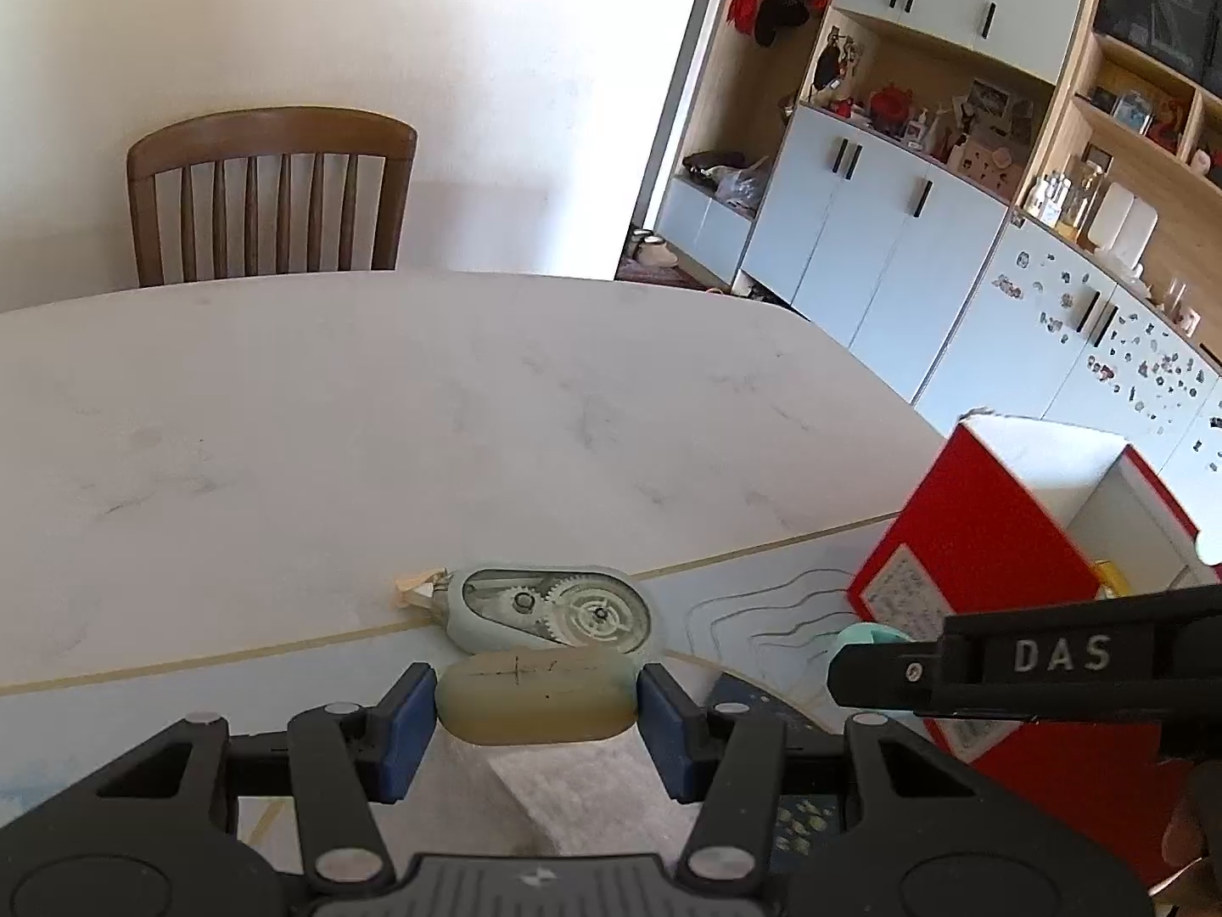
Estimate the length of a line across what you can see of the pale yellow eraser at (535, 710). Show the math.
True span ≈ 2.1 cm
Endpoints: (532, 650), (538, 744)
Apparent span = √((538 - 532)² + (744 - 650)²) = 94 px
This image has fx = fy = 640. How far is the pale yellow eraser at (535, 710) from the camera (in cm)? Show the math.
Depth = focal length · true span / apparent span = 640 · 2.1 / 94 = 14.3 cm
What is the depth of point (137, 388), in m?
0.28
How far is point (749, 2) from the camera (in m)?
1.99
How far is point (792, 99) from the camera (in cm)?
193.8
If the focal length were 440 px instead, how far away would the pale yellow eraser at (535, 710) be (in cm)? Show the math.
Depth = focal length · true span / apparent span = 440 · 2.1 / 94 = 9.8 cm
